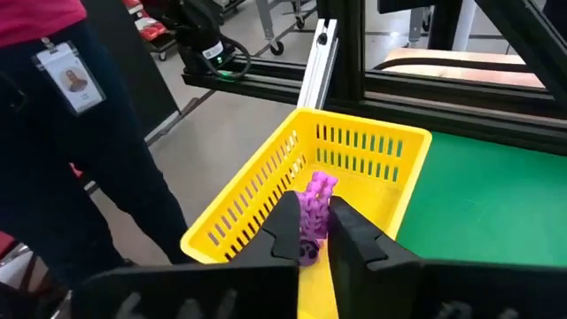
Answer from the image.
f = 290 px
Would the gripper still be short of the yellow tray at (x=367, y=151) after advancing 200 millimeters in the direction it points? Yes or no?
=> No
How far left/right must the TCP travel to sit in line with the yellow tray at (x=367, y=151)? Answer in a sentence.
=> The horizontal offset in the image from the tool tip to the yellow tray at (x=367, y=151) is 0.053 meters right.
